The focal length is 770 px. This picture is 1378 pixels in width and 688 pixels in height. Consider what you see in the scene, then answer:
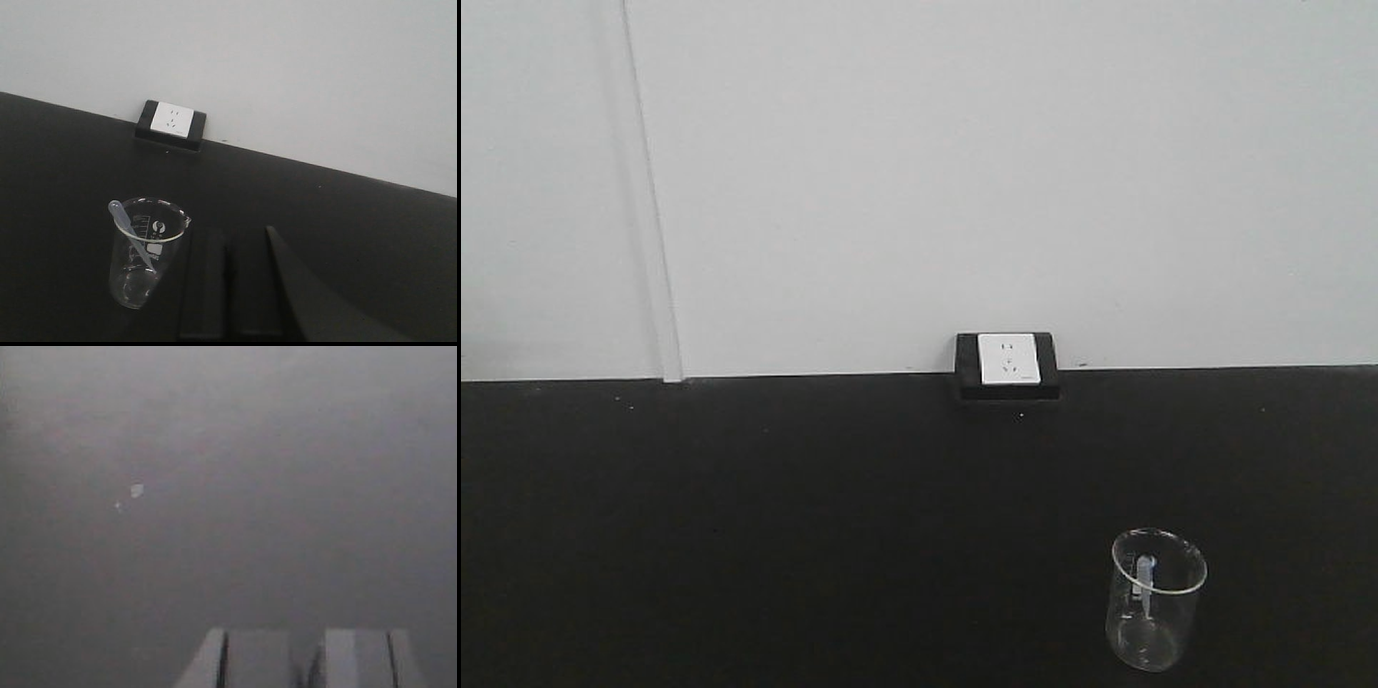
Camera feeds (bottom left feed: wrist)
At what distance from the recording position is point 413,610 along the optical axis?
1.101 ft

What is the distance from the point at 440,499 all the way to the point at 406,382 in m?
0.151

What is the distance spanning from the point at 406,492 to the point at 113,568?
161mm

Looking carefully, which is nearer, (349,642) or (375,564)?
(349,642)

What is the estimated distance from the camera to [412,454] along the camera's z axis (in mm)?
448

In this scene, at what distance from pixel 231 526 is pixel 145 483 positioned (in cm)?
7.8

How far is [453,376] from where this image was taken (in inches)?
20.72

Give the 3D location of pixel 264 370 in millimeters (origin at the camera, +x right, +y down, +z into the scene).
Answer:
(27, -113, 586)

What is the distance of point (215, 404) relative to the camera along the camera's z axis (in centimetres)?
54.8

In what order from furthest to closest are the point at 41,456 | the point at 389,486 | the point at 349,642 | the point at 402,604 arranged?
the point at 41,456 → the point at 389,486 → the point at 402,604 → the point at 349,642

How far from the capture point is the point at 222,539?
407 millimetres

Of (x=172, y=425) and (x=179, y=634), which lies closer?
(x=179, y=634)

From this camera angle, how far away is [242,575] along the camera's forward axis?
37.9 cm

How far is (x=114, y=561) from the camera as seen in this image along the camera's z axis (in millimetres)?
407

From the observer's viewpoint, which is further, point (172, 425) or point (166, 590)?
point (172, 425)

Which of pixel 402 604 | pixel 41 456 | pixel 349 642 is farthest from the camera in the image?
pixel 41 456

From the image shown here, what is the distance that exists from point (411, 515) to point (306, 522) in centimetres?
5.5

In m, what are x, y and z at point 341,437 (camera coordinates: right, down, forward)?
(0.071, -0.051, 0.481)

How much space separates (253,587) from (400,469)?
0.414 feet

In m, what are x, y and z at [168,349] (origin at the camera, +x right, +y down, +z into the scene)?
(-0.049, -0.141, 0.649)

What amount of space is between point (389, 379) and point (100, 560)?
25.1cm

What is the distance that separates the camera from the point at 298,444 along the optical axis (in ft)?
1.579

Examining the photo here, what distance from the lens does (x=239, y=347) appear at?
0.632m
